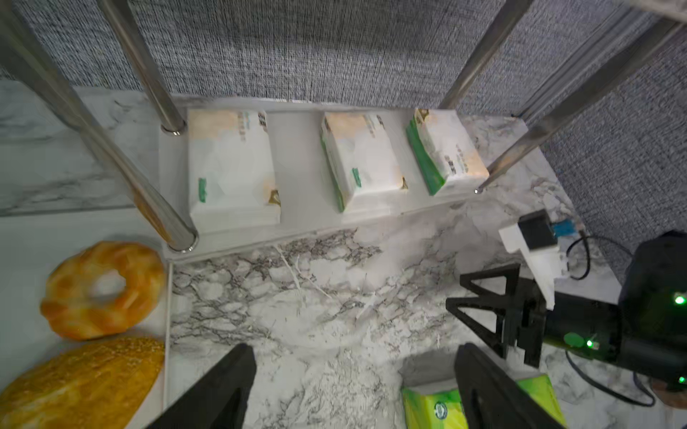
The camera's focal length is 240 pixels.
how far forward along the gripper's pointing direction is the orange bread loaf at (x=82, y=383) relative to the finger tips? Around 6.7 cm
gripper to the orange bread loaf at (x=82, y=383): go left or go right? Left
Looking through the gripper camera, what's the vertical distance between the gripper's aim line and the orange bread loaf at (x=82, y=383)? 13.3 cm down
